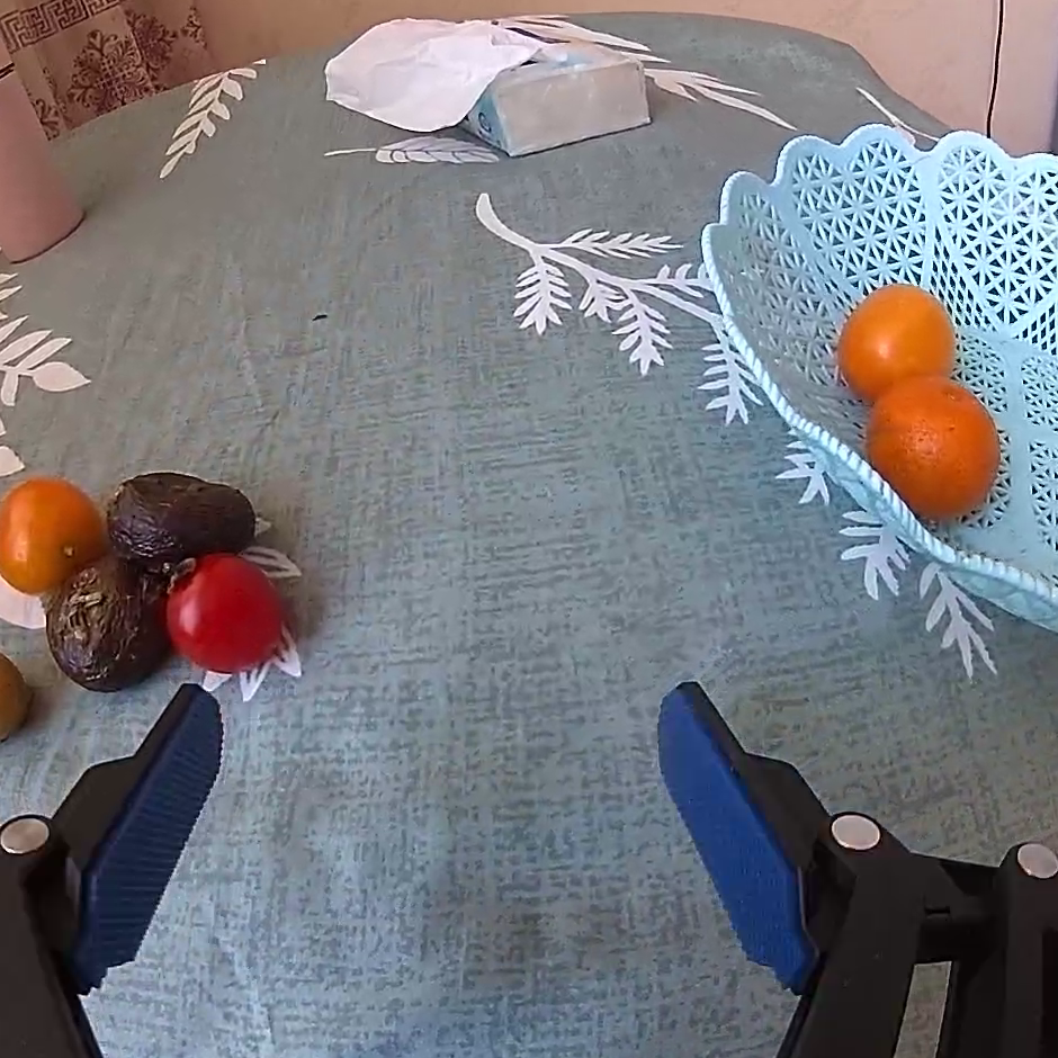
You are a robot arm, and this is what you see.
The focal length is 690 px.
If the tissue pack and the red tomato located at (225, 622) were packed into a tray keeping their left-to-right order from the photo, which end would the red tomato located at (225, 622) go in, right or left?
Left
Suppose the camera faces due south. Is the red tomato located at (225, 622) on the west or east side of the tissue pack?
East
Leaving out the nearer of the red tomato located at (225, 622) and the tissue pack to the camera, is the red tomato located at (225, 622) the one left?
No
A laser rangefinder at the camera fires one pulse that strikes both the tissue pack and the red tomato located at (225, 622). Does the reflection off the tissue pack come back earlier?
No
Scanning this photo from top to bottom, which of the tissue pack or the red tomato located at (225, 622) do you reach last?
The red tomato
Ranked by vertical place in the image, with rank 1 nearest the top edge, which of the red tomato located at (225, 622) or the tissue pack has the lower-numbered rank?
The tissue pack
